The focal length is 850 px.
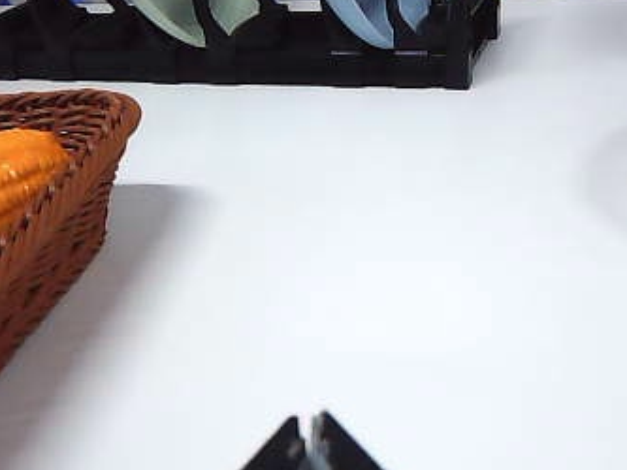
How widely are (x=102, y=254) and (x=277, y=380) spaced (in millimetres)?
138

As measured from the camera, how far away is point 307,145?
19.53 inches

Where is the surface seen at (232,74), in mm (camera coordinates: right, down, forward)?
(-57, -113, 602)

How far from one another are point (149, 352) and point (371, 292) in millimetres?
94

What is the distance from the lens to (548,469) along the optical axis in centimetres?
25.7

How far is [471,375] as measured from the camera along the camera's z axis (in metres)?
0.30

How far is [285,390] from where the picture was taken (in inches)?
11.90

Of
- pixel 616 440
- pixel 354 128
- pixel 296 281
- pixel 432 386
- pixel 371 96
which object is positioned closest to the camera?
pixel 616 440

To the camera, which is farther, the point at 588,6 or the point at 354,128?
the point at 588,6

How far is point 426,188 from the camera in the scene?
1.414 feet

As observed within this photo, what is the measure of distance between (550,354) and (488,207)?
11.7 centimetres

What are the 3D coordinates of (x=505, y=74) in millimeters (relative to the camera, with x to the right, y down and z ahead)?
(127, -106, 566)

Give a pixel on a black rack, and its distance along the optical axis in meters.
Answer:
[240,64], 0.598 meters

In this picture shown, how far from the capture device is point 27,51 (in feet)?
2.15

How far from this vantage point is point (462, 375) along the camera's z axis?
0.30m

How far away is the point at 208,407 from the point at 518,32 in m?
0.44

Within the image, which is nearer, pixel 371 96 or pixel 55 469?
pixel 55 469

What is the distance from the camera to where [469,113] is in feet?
1.69
